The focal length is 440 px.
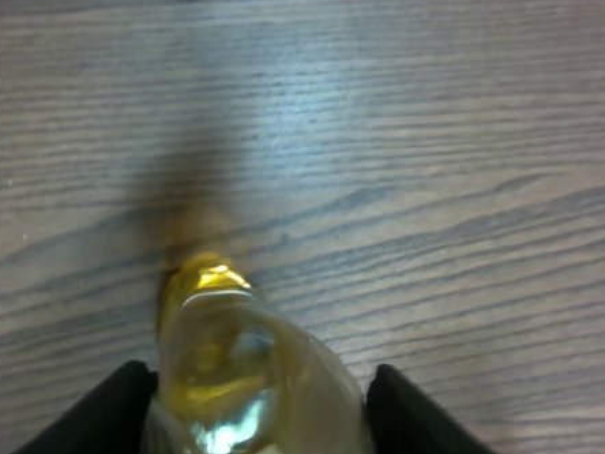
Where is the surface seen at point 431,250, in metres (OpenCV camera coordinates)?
(0.058, 0.011, 0.211)

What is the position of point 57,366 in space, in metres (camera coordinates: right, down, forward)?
(-0.111, 0.063, 0.189)

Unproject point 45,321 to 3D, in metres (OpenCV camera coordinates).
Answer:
(-0.114, 0.042, 0.185)

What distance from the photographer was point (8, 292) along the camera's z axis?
0.180m

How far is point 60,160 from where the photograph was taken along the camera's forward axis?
177mm

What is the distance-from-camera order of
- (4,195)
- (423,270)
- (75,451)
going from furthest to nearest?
1. (423,270)
2. (4,195)
3. (75,451)

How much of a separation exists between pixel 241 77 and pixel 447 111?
3.61 inches

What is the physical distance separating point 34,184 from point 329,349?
0.150 meters

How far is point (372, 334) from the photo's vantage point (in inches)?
8.35

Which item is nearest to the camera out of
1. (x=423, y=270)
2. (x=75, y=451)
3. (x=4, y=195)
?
(x=75, y=451)

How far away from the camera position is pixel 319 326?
20.7cm

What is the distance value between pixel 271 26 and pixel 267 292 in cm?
11.5

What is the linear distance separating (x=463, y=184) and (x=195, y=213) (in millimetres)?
122

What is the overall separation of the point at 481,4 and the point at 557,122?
2.48 inches

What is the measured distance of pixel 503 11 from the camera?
7.93 inches

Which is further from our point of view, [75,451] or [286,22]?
[286,22]

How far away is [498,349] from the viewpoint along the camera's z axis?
0.224 meters

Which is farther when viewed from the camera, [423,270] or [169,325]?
[423,270]

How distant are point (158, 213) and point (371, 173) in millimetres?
95

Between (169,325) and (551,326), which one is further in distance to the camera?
(551,326)

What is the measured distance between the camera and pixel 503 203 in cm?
21.4

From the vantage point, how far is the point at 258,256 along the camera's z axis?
198 mm

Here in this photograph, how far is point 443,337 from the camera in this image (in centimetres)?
21.8
